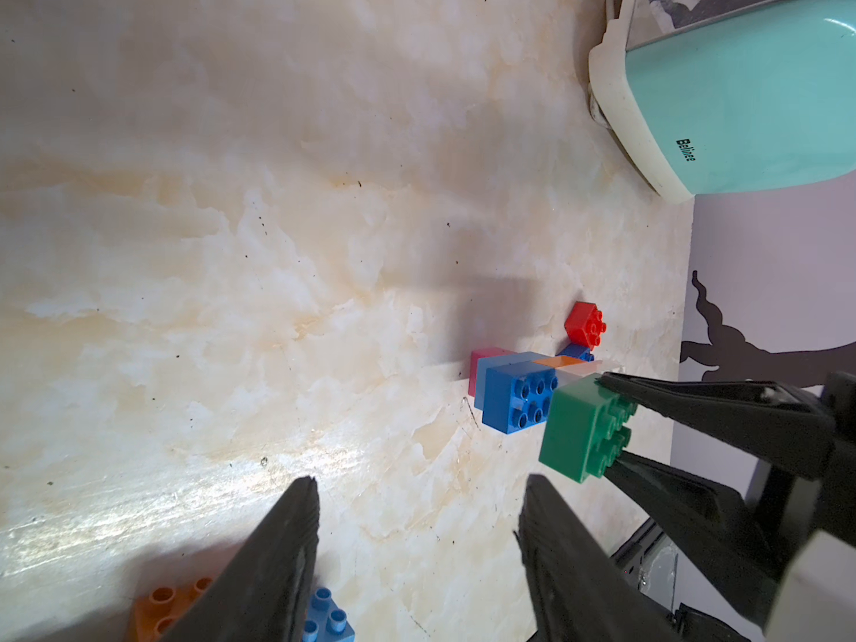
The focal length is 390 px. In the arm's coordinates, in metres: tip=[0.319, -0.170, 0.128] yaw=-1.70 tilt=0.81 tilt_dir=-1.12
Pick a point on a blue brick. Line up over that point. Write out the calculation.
Blue brick: at (521, 386)
Where the gripper would land: (254, 388)
Gap right in the image ≈ 0.128 m
Gap up in the image ≈ -0.013 m
Image right, in the arm's axes = (cos(yaw), sin(yaw)) = (cos(-1.70), sin(-1.70)) = (-0.129, -0.992)
Image up, in the arm's axes = (-sin(yaw), cos(yaw)) = (0.992, -0.129)
Move = gap right × image right + gap up × image up = 0.128 × (-0.129, -0.992) + (-0.013) × (0.992, -0.129) = (-0.029, -0.125) m
New position = tip + move = (0.319, -0.170) + (-0.029, -0.125) = (0.290, -0.295) m
Length of the move = √((-0.029)² + (-0.125)²) = 0.128 m
Lined up before moving (within 0.02 m)? 0.128 ≥ 0.02, so no
